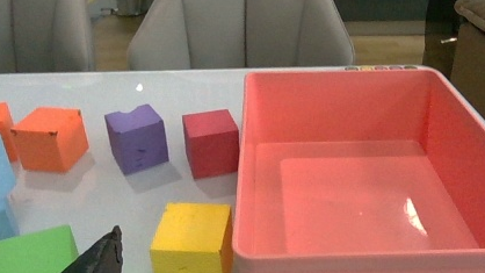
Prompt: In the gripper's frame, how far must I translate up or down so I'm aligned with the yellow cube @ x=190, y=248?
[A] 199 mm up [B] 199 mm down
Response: [B] 199 mm down

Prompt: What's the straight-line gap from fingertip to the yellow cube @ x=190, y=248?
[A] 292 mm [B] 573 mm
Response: [A] 292 mm

